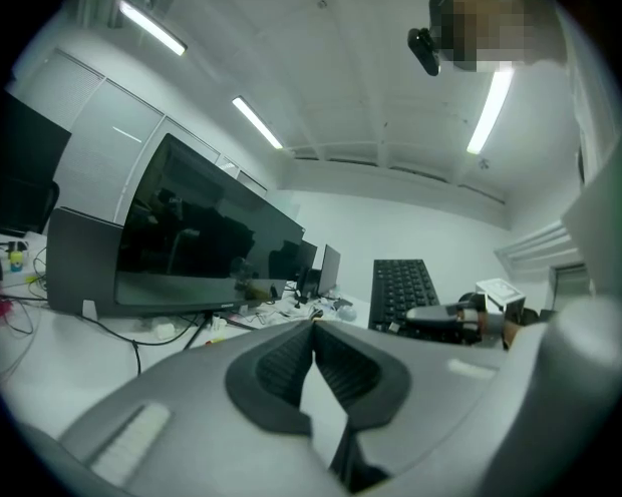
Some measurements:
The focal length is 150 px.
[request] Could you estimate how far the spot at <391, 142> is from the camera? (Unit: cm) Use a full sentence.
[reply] The spot at <391, 142> is at a depth of 186 centimeters.
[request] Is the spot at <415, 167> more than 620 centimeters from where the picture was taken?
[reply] no
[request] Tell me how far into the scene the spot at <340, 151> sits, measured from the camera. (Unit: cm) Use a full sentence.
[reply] The camera sees the spot at <340, 151> at a depth of 326 centimeters.
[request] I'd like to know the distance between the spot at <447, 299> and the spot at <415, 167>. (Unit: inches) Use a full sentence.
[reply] A straight line from the spot at <447, 299> to the spot at <415, 167> would be 106 inches long.
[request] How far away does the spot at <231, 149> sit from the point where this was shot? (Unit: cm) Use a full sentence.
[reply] The range from the camera to the spot at <231, 149> is 252 centimeters.
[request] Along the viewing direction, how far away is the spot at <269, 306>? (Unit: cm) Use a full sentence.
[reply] Along the camera's viewing axis, the spot at <269, 306> is 82 centimeters out.
